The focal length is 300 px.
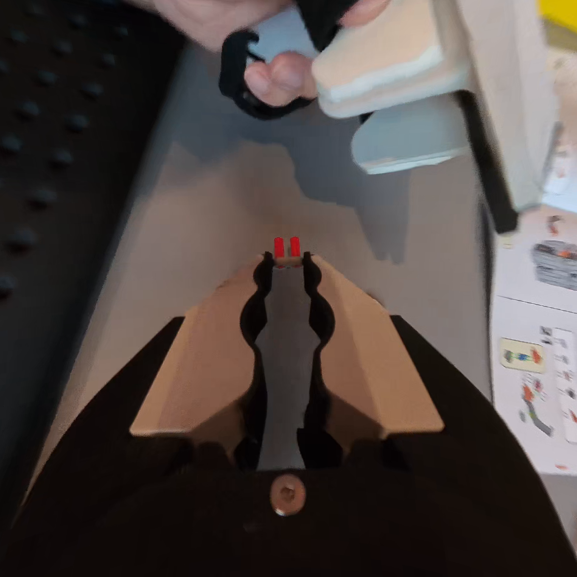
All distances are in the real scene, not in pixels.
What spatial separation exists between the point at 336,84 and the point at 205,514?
4.59 inches

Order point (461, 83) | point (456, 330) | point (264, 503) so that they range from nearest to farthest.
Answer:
point (264, 503), point (461, 83), point (456, 330)

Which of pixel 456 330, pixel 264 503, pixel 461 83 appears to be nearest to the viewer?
pixel 264 503

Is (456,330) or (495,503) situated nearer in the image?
(495,503)

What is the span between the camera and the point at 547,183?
225 mm

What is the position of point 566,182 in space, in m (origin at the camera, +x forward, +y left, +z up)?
(0.227, -0.211, 0.081)

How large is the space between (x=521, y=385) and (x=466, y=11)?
203 mm

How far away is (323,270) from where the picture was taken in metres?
0.118

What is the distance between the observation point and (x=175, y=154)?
0.607ft

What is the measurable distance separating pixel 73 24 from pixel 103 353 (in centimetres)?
18.2

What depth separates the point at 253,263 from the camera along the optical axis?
0.400 feet

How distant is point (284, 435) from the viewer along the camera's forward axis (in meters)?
0.160

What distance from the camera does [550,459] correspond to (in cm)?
18.3

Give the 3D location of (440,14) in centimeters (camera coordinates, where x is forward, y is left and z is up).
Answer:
(8.5, -4.3, 7.8)

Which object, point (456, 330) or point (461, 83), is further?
point (456, 330)

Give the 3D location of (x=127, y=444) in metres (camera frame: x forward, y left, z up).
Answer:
(0.063, 0.032, -0.031)

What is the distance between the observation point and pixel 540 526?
50 millimetres

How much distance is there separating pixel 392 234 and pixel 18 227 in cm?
20.2

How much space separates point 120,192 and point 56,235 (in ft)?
0.122

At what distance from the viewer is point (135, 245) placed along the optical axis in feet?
0.548

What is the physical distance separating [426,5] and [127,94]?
15.3cm

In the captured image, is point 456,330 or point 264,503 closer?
point 264,503

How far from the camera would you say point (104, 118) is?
0.159m
